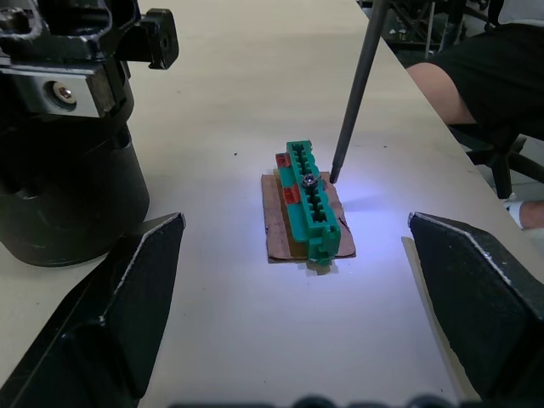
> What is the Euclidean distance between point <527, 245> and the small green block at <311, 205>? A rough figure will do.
3 in.
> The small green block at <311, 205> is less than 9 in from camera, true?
Yes.
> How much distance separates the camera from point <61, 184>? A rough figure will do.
3 in.
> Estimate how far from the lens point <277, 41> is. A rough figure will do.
9 in.
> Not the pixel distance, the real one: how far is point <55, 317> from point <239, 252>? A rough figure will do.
2 in.
